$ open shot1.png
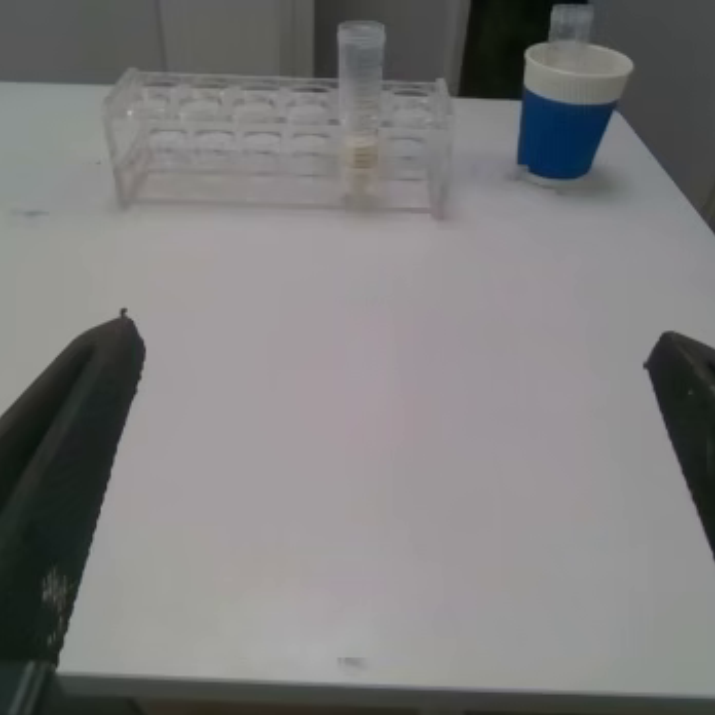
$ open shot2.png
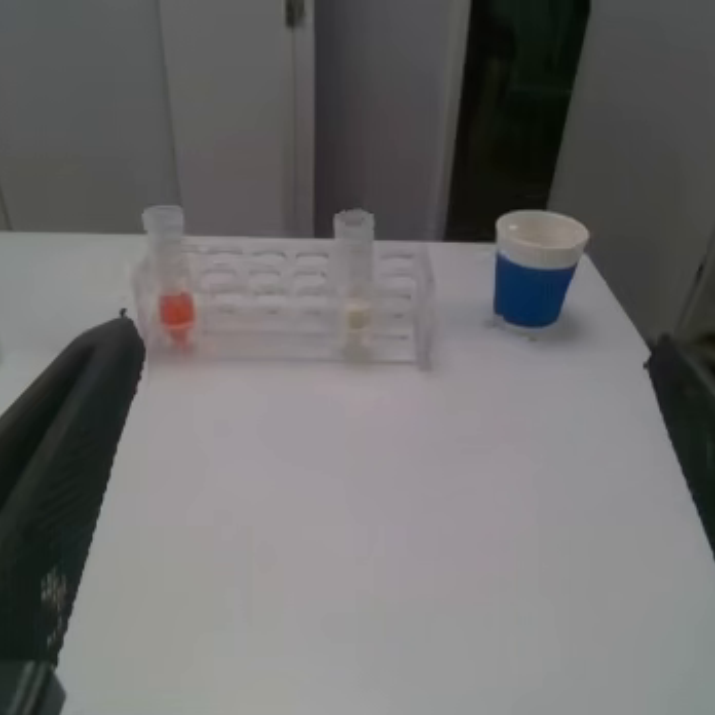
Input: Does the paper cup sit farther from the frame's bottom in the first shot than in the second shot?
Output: yes
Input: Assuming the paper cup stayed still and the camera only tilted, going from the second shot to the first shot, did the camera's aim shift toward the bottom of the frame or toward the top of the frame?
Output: toward the bottom of the frame
